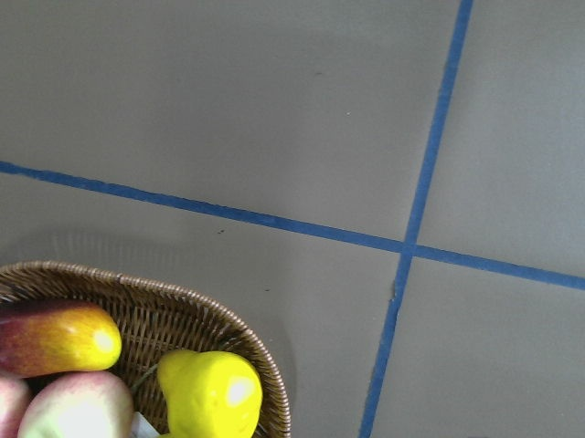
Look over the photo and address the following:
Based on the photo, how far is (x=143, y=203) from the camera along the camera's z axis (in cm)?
37.0

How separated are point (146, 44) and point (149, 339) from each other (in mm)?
255

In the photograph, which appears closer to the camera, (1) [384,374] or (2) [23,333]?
(2) [23,333]

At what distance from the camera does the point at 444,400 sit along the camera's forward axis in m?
0.365

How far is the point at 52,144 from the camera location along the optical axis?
1.219 feet

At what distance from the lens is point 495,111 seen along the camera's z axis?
1.120 ft

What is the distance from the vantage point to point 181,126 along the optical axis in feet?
1.187

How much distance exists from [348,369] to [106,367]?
20.1 cm

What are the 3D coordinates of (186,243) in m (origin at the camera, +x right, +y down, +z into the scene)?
(-0.094, 0.022, 0.369)

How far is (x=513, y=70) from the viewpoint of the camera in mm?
338

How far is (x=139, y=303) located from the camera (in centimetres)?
36.1

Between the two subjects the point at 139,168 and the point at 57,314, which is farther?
the point at 139,168

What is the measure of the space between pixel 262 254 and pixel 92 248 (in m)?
0.152

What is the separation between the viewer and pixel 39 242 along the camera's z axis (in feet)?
1.244

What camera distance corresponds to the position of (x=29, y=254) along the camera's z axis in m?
0.380

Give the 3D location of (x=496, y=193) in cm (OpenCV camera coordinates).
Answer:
(16.7, -1.9, 34.7)

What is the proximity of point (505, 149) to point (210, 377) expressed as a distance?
0.292 meters

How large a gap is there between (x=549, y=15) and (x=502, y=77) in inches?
2.31

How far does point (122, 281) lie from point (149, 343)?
0.076 m

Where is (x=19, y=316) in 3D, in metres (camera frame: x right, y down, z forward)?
(-0.213, 0.077, 0.327)

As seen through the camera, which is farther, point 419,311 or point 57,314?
point 419,311
